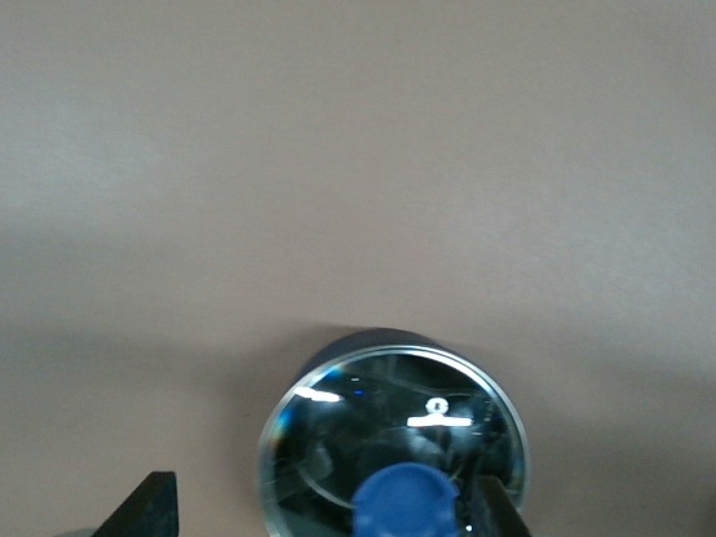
In the left-right direction, how far is the blue knob from the fingers? Tell me briefly. Answer: About 36 millimeters to the right.
Quick one: depth of the blue knob? Tell me briefly. Answer: It's roughly 271 millimeters from the lens.
For the gripper to line up with the blue knob, what vertical move in the gripper frame is needed? Tell me briefly. Answer: A correction of 57 millimeters down.
